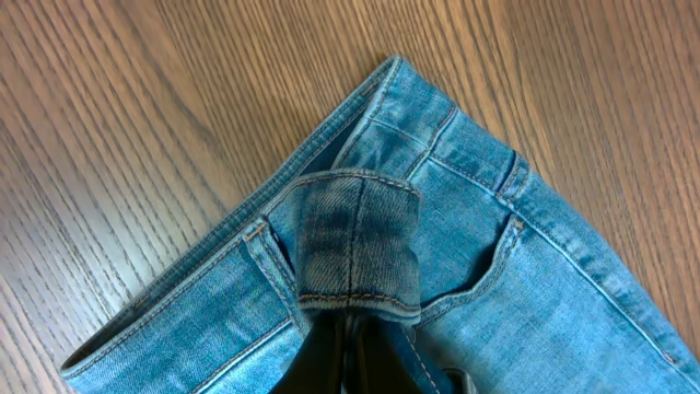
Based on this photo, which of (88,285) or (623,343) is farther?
(623,343)

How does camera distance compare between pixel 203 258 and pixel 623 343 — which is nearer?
pixel 203 258

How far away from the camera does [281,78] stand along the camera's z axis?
0.579 ft

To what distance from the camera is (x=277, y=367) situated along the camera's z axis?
0.575 ft

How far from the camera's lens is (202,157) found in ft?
0.578

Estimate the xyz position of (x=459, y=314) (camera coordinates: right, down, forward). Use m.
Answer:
(0.058, 0.062, 0.188)

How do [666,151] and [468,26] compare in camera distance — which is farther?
[666,151]

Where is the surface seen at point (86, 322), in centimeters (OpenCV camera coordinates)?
(-13.4, 6.3, 17.8)

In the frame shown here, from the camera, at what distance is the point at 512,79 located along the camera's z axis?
0.191m

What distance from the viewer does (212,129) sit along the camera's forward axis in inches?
6.90

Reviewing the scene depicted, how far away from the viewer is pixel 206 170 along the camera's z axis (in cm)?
17.7

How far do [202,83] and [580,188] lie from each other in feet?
0.698

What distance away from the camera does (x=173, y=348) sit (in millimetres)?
171

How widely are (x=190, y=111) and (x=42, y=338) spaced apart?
0.449 feet

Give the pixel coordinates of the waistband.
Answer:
(356, 246)

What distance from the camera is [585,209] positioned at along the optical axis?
206mm

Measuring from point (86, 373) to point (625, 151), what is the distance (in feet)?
1.029

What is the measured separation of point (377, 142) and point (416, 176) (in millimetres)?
25
